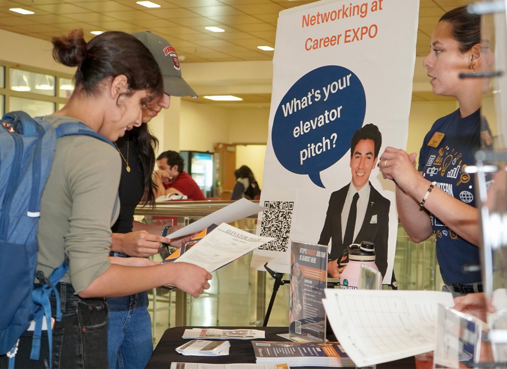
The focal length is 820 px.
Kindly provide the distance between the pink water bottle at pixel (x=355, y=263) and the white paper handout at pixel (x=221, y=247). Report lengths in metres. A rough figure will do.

0.3

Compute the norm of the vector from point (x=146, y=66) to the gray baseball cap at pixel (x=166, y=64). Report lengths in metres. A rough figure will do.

0.5

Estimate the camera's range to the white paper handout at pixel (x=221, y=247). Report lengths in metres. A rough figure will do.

2.0

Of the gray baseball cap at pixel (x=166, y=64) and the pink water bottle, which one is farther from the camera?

gray baseball cap

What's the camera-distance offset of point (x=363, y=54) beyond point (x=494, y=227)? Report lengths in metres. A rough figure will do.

1.1

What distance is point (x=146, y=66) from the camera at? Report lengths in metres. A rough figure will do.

1.8

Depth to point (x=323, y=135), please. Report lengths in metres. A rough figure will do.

2.7

